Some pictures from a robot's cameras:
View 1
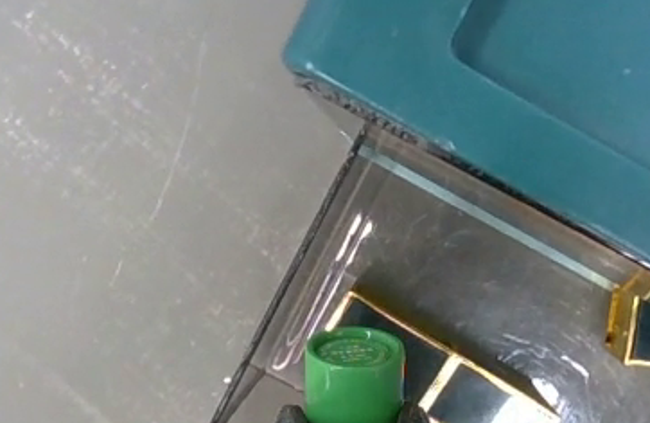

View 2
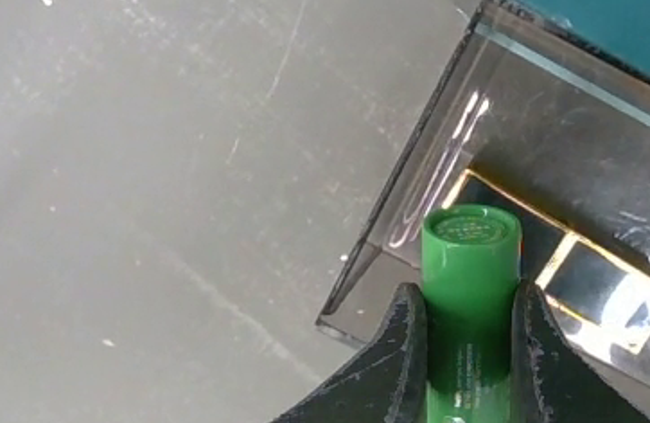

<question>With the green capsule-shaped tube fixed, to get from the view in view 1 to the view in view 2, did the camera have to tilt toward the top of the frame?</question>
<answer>no</answer>
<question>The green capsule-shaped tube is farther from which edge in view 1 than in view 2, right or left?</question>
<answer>right</answer>
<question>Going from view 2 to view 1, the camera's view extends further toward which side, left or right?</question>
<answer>right</answer>
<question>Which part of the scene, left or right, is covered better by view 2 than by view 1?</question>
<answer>left</answer>
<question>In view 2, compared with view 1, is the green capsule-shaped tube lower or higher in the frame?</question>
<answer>higher</answer>
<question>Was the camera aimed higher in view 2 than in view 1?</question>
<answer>no</answer>
